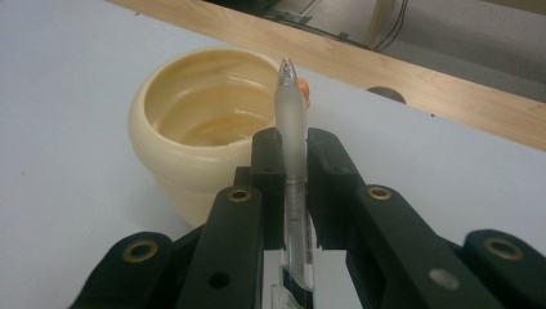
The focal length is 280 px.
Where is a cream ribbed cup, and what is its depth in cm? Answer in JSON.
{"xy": [193, 121], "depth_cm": 21.6}
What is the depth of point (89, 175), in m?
0.24
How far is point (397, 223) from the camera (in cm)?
6.2
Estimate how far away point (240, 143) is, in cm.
13.6
